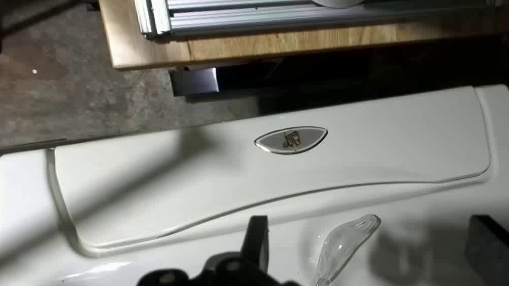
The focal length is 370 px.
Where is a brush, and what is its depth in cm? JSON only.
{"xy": [345, 246], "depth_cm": 46.1}
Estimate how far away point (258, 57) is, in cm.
55.0
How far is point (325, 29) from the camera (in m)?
0.544
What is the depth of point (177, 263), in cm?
42.2
